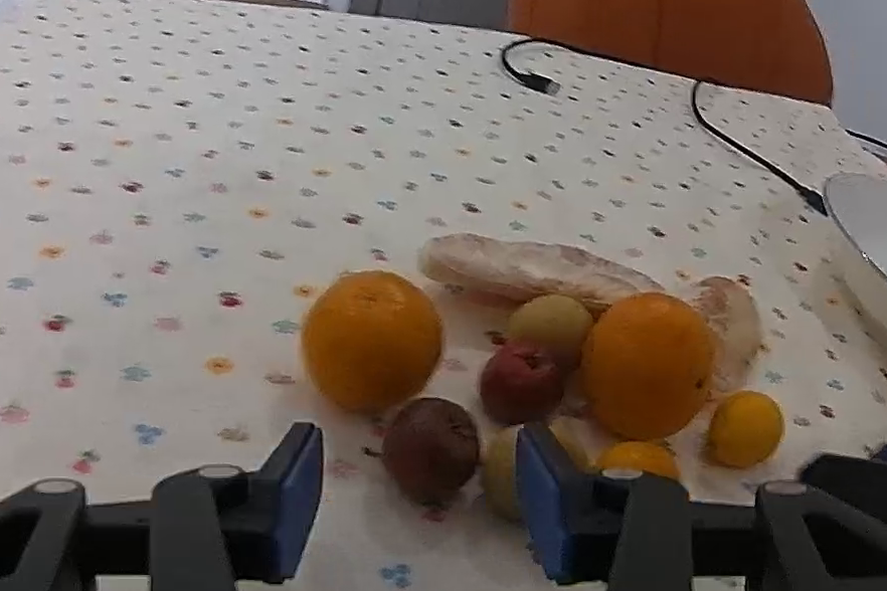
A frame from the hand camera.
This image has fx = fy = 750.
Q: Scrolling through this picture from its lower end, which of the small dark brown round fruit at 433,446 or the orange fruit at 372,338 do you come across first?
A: the small dark brown round fruit
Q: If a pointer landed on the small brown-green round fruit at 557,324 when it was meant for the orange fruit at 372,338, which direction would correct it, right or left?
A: left
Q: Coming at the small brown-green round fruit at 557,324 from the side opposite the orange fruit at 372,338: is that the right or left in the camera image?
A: right
